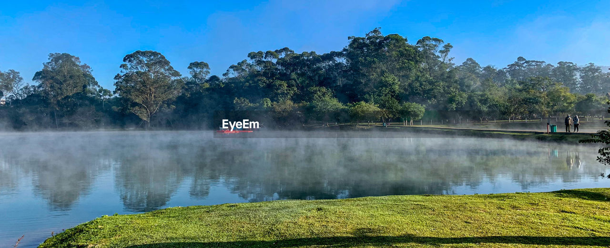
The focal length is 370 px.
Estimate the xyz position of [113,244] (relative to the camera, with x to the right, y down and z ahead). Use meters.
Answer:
(-2.92, 1.83, 5.61)

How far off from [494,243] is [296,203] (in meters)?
4.40

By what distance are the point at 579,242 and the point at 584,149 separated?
2013cm

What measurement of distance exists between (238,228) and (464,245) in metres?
3.48

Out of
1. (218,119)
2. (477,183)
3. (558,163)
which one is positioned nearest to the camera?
(477,183)

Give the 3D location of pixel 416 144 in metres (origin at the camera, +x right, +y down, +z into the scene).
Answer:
(9.09, 1.67, 30.12)

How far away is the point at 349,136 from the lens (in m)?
43.7

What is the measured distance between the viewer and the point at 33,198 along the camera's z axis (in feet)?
38.1

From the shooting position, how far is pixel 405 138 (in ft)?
126

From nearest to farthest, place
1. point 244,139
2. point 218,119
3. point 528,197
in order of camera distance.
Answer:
point 528,197 < point 244,139 < point 218,119

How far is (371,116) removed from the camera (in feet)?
169

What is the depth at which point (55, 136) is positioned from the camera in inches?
2137

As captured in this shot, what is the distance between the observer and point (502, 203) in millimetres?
7602

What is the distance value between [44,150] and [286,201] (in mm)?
28683

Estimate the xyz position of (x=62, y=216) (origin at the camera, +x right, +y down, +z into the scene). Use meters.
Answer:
(-6.17, 2.35, 9.37)

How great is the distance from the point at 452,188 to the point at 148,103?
7335 centimetres

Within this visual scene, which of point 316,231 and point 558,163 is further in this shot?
point 558,163

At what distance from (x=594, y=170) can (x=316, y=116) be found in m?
45.7

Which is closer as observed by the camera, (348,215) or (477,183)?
(348,215)

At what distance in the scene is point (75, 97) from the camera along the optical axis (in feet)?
257

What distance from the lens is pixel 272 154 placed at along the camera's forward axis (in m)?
24.6

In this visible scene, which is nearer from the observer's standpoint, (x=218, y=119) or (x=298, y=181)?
(x=298, y=181)

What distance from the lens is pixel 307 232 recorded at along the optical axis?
5.83m
